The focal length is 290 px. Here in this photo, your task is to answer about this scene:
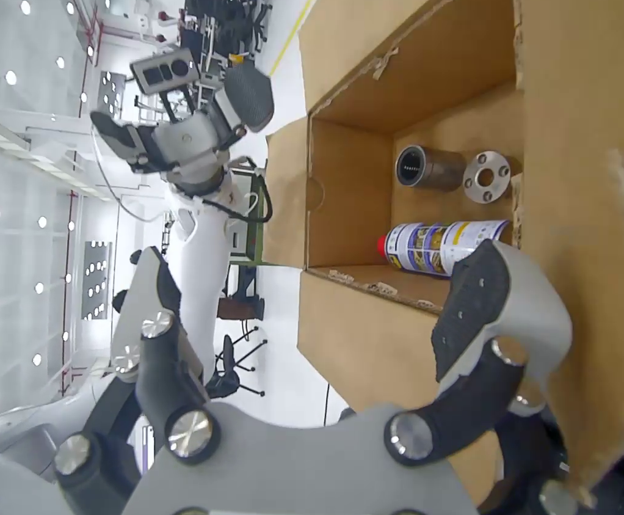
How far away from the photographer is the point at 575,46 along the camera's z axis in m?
0.120

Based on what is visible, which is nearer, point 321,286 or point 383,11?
point 383,11

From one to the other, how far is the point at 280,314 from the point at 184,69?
9.187 ft

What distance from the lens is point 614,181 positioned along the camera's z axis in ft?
0.378

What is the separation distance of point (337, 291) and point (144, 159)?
0.235 meters

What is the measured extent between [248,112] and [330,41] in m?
0.174

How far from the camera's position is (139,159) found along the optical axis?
244mm

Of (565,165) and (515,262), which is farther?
(565,165)

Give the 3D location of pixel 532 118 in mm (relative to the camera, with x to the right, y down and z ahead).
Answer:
(118, -74, 144)

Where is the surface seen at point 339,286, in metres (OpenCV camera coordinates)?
(0.028, 0.034, 0.338)

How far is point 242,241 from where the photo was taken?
2.080m

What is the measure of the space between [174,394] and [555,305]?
0.318ft

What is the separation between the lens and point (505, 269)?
0.251 ft

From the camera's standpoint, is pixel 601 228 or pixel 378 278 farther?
pixel 378 278

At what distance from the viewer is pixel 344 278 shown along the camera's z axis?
0.348m

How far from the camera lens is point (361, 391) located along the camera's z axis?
29.3 cm

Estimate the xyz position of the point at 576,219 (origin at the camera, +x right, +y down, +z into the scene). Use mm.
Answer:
(126, -17, 131)

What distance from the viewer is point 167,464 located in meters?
0.060

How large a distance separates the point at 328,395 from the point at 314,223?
6.187 ft

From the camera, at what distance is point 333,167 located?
0.440 meters

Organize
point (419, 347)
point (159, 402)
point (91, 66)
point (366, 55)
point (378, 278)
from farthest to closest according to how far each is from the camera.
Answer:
point (91, 66), point (378, 278), point (366, 55), point (419, 347), point (159, 402)

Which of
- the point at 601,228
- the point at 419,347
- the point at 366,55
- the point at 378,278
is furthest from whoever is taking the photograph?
the point at 378,278

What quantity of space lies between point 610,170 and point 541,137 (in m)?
0.037
